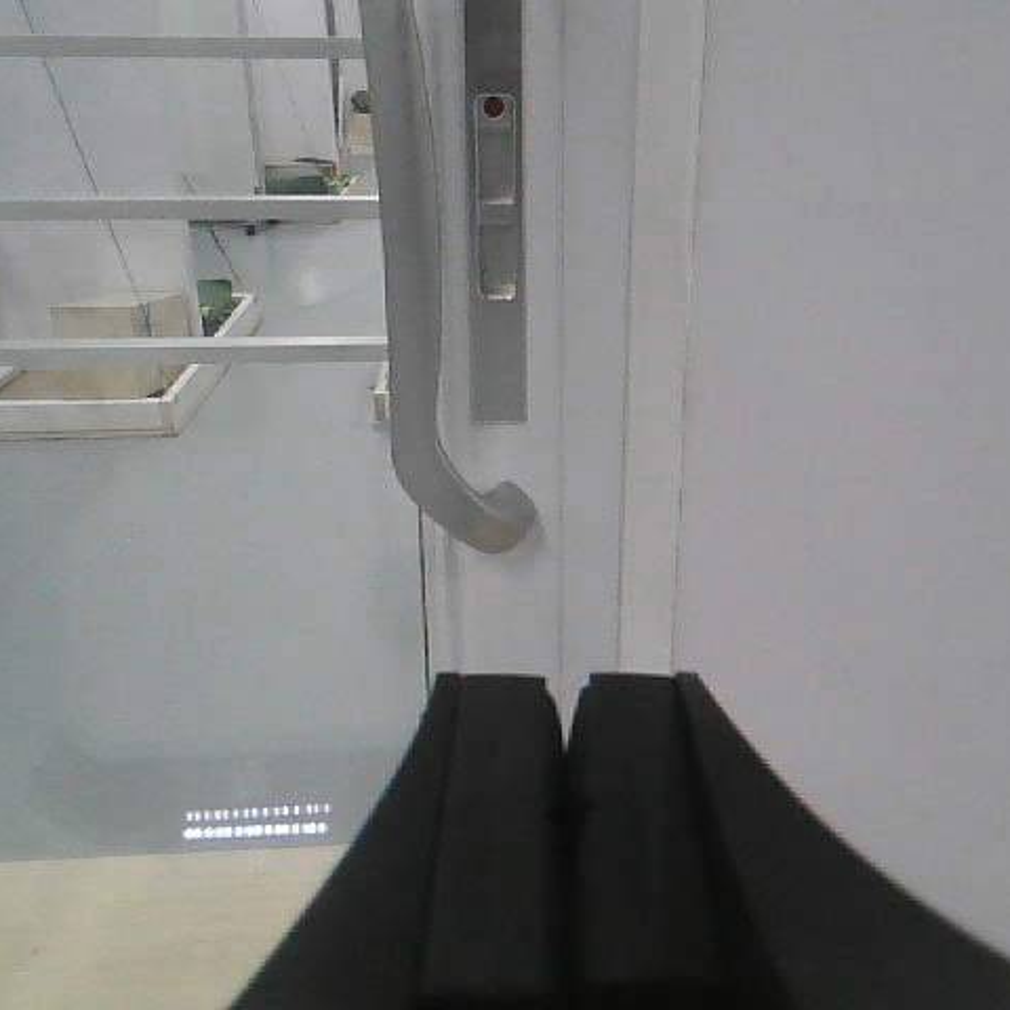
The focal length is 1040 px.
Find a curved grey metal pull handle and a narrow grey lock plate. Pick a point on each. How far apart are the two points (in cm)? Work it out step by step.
Curved grey metal pull handle: pixel (491, 520), depth ≈ 47.4 cm
Narrow grey lock plate: pixel (495, 110), depth ≈ 43.0 cm
Difference across the image ≈ 17.2 cm
Depth difference = 47.4 - 43.0 = 4.4 cm
Total distance = √(difference across the image² + depth difference²) = √(17.2² + 4.4²) = 17.8 cm
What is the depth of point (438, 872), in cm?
8.2
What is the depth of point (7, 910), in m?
1.233
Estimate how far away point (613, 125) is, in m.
0.435
